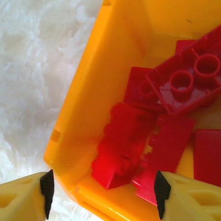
(1) What is the up/down distance the TCP must travel in the tool frame to align with the orange bin @ (74, 113)?
Solution: 2.3 cm up.
(2) How far does the hand have to reach forward to get level with the orange bin @ (74, 113)?
Solution: Around 3.3 cm.
(3) Which direction and how far sideways to align the fingertips with the orange bin @ (74, 113)?
Solution: 1.8 cm left.
